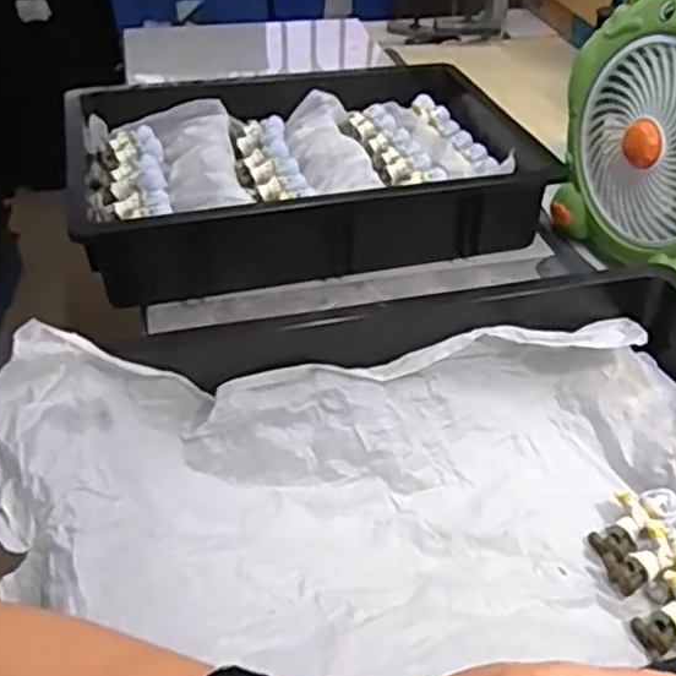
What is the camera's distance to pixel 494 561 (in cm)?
45.5

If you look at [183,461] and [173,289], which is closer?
[183,461]

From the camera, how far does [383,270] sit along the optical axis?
2.315 feet

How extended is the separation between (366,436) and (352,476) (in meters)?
0.027

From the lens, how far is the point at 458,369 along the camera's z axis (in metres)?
0.545

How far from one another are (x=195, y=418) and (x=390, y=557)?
6.14 inches

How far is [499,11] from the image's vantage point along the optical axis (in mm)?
1190

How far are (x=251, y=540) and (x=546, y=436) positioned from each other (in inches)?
8.43

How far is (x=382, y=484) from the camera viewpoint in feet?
1.635

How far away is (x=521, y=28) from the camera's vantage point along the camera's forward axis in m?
1.244

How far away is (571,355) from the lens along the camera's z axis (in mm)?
561

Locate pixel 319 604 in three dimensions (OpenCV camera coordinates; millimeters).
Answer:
(-9, 137, 413)

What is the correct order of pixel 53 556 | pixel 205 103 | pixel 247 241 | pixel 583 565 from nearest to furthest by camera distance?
pixel 53 556 → pixel 583 565 → pixel 247 241 → pixel 205 103

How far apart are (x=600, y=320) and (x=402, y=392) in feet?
0.527

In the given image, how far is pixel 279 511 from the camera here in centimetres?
47.7

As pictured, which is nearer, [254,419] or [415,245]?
[254,419]

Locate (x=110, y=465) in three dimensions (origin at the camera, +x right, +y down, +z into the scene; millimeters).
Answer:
(-120, 67, 430)

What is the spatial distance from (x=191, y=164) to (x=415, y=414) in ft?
1.226

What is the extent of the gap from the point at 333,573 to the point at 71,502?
14.1 centimetres

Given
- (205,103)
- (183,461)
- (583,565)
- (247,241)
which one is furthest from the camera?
(205,103)

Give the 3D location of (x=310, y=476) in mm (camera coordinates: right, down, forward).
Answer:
(-17, 87, 501)

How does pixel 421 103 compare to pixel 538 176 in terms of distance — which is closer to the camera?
pixel 538 176

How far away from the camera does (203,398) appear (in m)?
0.519
